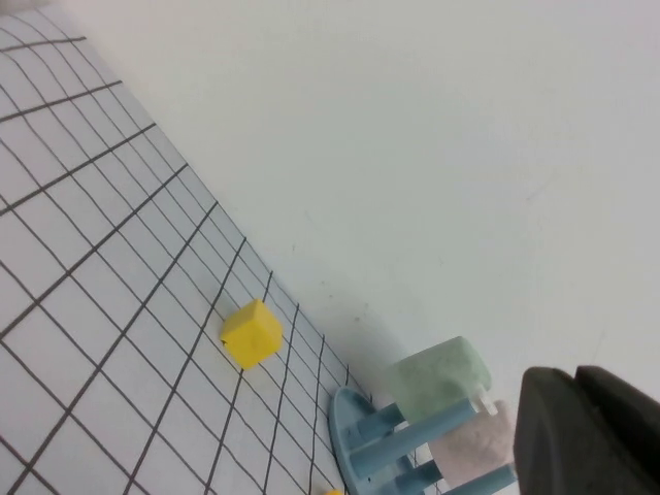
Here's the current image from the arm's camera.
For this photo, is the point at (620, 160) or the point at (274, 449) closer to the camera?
The point at (274, 449).
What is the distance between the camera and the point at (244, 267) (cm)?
60.5 cm.
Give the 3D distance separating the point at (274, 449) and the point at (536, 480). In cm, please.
38.4 cm.
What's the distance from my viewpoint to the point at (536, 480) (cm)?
10.3 cm.
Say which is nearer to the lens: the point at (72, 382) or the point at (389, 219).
The point at (72, 382).
